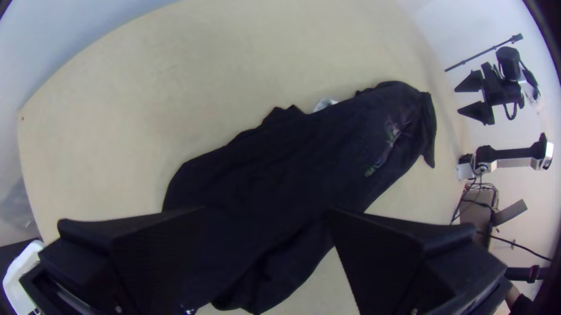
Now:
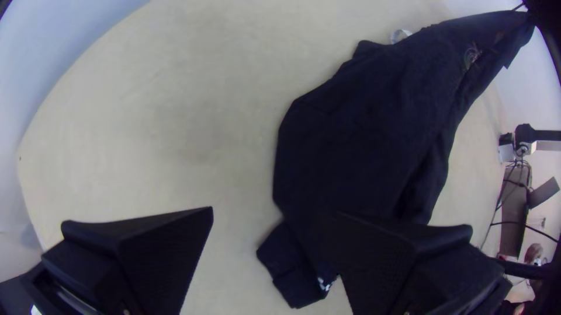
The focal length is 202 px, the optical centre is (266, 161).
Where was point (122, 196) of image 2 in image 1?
[126, 159]
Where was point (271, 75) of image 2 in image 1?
[256, 83]
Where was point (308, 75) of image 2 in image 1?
[283, 86]
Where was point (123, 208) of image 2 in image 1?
[126, 169]
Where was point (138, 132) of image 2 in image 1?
[149, 110]
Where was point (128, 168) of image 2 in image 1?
[136, 137]
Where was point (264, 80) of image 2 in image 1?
[250, 86]
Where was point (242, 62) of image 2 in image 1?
[236, 71]
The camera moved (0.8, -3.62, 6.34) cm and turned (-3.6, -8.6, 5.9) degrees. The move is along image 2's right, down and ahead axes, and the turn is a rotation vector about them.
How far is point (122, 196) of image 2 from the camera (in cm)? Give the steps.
Same point in image 1: (126, 159)
Lens distortion: too large to triangulate
Estimated depth ~ 16.6 cm
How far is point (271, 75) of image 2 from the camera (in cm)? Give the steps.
Same point in image 1: (256, 83)
Lens distortion: too large to triangulate
Estimated depth ~ 19.5 cm
